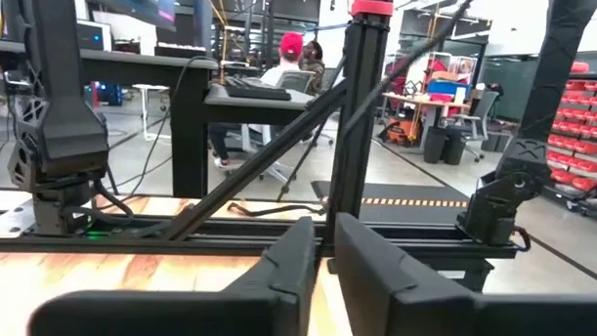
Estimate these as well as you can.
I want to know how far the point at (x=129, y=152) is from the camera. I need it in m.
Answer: 3.04
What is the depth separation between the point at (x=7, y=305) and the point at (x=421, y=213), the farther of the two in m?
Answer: 2.13
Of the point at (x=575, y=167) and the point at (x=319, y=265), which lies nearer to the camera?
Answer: point at (x=319, y=265)
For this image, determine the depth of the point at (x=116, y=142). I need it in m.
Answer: 3.24
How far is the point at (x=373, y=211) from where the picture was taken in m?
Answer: 2.38
